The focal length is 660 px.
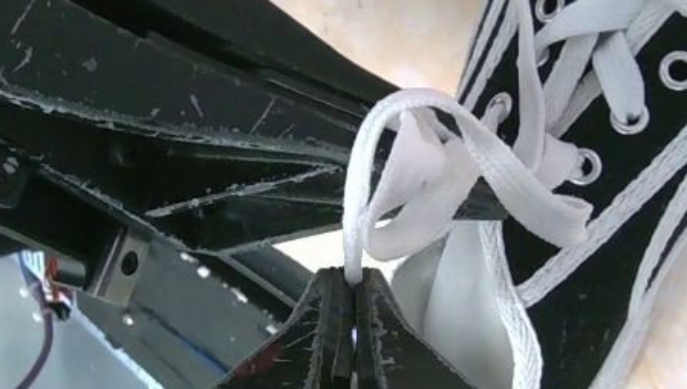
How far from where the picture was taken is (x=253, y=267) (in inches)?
14.88

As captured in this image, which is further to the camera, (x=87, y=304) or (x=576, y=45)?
(x=87, y=304)

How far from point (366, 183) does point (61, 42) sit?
57mm

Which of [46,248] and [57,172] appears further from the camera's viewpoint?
[46,248]

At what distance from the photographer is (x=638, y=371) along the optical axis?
22.9cm

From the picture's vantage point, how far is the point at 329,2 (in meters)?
0.279

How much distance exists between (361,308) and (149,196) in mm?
63

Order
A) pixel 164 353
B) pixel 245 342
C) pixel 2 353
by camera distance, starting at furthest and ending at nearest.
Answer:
1. pixel 2 353
2. pixel 164 353
3. pixel 245 342

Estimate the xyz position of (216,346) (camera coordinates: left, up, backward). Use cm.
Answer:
(7.7, -9.3, -40.7)

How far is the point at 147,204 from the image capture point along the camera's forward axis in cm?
15.2

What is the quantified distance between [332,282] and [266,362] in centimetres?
3.9

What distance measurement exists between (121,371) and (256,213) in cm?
39.0

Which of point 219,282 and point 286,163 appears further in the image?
point 219,282

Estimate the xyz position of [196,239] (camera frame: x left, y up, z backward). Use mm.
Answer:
(37, -11, -167)

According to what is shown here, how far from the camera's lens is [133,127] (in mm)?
118

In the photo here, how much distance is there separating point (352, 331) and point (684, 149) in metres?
0.089

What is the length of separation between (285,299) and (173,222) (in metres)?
0.217

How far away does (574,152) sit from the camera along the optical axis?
15.4 cm

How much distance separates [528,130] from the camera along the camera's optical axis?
0.153 m

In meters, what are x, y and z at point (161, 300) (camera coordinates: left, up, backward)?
(0.118, -0.069, -0.437)

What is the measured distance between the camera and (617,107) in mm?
149

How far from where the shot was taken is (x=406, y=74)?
263mm

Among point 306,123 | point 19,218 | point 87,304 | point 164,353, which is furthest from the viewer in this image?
point 87,304
